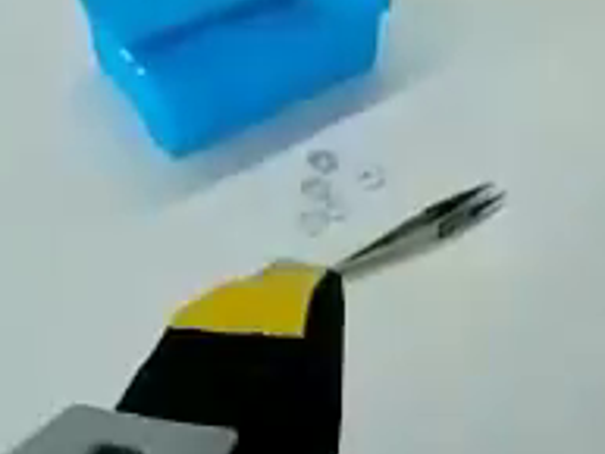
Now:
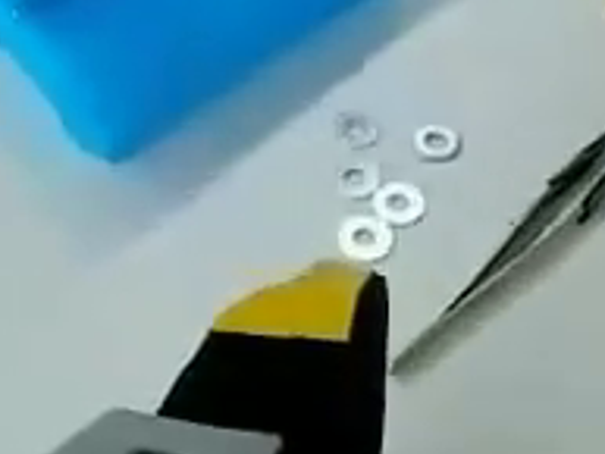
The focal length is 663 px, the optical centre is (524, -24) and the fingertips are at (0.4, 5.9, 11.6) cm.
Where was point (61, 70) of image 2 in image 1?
[151, 97]
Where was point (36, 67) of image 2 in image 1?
[134, 93]
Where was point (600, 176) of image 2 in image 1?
[456, 214]
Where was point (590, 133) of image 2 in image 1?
[469, 186]
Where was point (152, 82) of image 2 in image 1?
[211, 109]
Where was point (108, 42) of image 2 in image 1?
[184, 81]
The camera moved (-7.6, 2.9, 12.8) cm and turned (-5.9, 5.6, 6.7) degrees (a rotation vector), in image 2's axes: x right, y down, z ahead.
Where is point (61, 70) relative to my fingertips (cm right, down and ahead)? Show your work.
In image 1: (151, 97)
Lens distortion: too large to triangulate
Estimated depth ≈ 14.7 cm
Right of the camera ≈ -12.6 cm
Down from the camera ≈ 2.6 cm
From the fingertips = (right, down, depth) - fingertips = (-12.6, 2.6, 14.7) - (0.4, 5.9, 11.6) = (-13.0, -3.3, 3.1) cm
Would closing now pinch that exact spot? no
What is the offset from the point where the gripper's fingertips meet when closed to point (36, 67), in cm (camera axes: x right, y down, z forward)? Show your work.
In image 1: (134, 93)
Lens distortion: too large to triangulate
Estimated depth ≈ 16.2 cm
Right of the camera ≈ -15.1 cm
Down from the camera ≈ 2.8 cm
From the fingertips = (right, down, depth) - fingertips = (-15.1, 2.8, 16.2) - (0.4, 5.9, 11.6) = (-15.5, -3.1, 4.6) cm
Would closing now pinch that exact spot? no
